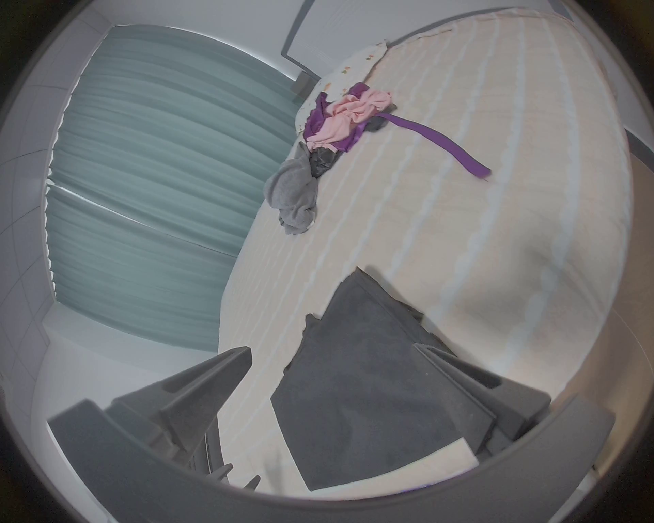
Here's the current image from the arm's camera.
Between the point at (283, 173) and the point at (320, 337), which is at greater depth? the point at (283, 173)
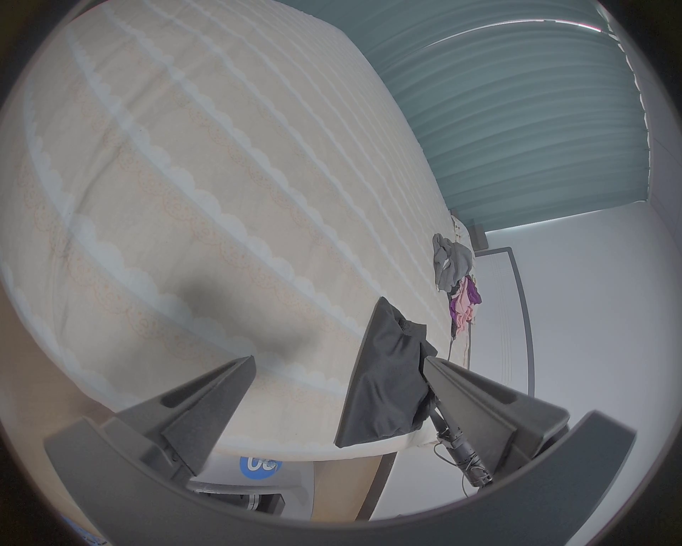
Between the point at (460, 176) and the point at (205, 298), which is at greater depth? the point at (460, 176)
